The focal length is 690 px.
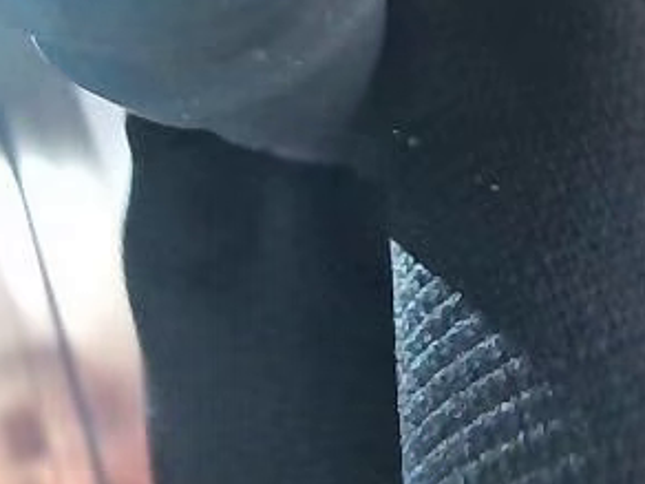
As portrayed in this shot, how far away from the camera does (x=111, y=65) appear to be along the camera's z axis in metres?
0.065

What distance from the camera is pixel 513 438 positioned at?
0.168 feet

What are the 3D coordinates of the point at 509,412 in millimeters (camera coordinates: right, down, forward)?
(14, 13, 52)

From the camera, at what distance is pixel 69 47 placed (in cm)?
6.5

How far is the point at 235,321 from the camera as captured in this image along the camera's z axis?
8.7cm

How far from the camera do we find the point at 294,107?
7.1 cm

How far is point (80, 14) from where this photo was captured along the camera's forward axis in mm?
60

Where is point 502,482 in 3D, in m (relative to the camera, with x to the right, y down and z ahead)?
(0.013, 0.017, 0.051)

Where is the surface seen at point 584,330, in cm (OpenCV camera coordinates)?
(2.0, 0.7, 5.1)

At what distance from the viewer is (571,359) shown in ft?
0.167

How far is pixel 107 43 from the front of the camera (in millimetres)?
63

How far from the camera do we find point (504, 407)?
5.3 cm
